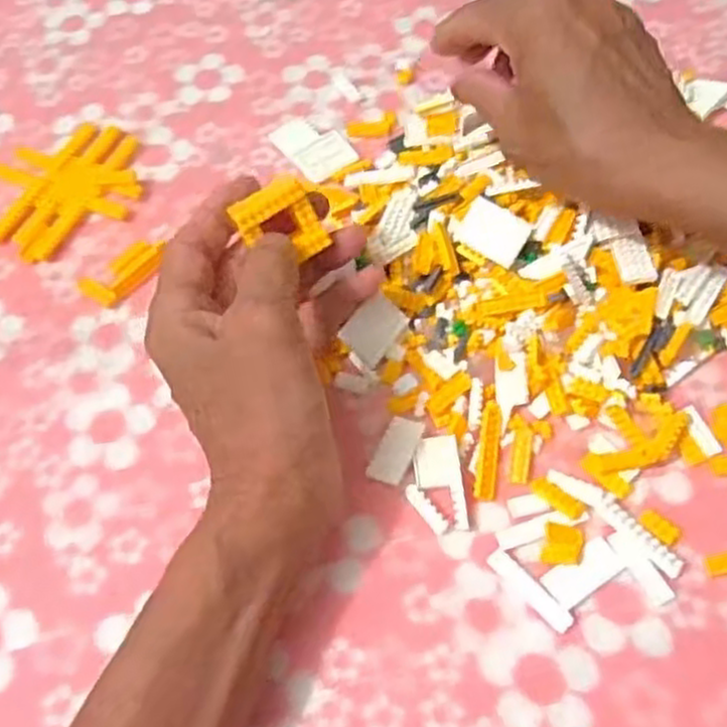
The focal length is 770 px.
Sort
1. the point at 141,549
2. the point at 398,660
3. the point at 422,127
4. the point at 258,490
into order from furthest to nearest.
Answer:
the point at 422,127, the point at 141,549, the point at 398,660, the point at 258,490

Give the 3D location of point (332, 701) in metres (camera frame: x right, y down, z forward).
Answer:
(-0.012, 0.130, 0.295)

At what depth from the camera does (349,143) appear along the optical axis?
1.477 ft

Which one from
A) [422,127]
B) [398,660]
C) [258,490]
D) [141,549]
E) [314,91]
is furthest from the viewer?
[314,91]

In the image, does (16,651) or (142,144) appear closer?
(16,651)

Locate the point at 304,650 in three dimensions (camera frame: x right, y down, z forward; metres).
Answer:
(-0.024, 0.115, 0.308)

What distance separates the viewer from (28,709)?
0.30 metres

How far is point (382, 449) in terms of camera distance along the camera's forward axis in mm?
346

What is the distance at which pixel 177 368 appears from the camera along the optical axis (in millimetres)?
296

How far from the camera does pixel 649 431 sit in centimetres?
33.9

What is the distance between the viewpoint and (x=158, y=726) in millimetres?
248

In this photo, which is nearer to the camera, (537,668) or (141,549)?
(537,668)

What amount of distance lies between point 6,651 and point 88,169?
0.893 ft

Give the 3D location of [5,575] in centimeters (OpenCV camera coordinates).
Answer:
(-15.4, 9.1, 33.2)

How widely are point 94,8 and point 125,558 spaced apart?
400mm

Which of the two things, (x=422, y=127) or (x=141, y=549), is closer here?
(x=141, y=549)

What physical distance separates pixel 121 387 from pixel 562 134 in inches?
9.33

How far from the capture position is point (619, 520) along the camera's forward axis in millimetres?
320

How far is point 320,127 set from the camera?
1.517 ft

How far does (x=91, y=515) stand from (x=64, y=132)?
255 mm

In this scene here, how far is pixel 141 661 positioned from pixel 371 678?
0.09 metres

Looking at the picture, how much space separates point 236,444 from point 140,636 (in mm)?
72

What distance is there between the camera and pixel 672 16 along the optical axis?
1.643 feet
